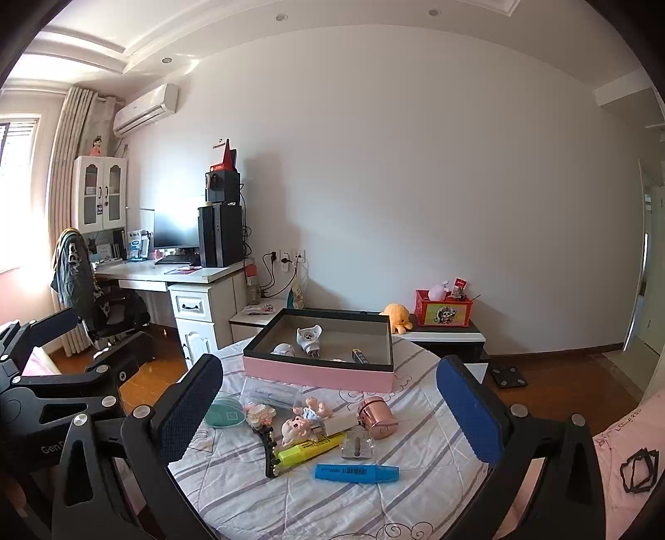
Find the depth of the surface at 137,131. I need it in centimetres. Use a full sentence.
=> Along the camera's viewing axis, the surface at 137,131 is 167 cm out.
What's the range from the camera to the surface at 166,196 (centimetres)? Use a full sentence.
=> The surface at 166,196 appears at a camera distance of 176 cm.
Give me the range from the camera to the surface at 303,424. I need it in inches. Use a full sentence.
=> From the lens, the surface at 303,424 is about 12 in away.
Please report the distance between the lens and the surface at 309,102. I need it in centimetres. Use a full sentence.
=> Along the camera's viewing axis, the surface at 309,102 is 144 cm out.
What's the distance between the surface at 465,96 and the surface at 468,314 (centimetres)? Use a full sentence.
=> A straight line from the surface at 465,96 to the surface at 468,314 would be 152 cm long.
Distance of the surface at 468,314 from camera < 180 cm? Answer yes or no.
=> yes
